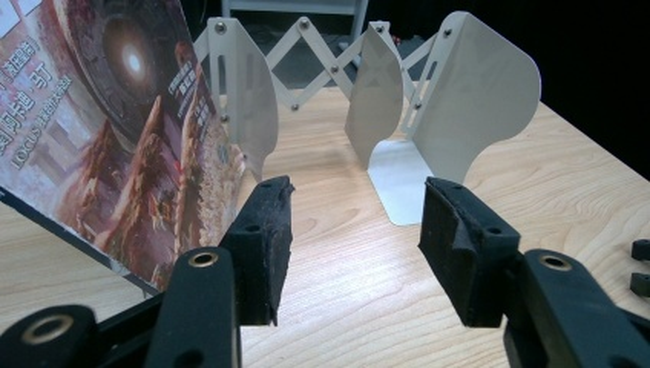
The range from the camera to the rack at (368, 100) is 13.5 inches.
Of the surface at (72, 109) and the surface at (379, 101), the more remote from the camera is the surface at (379, 101).
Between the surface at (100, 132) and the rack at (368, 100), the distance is 9.6 inches.
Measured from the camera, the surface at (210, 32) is 10.8 inches away.
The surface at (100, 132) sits 6.4 inches from the camera.
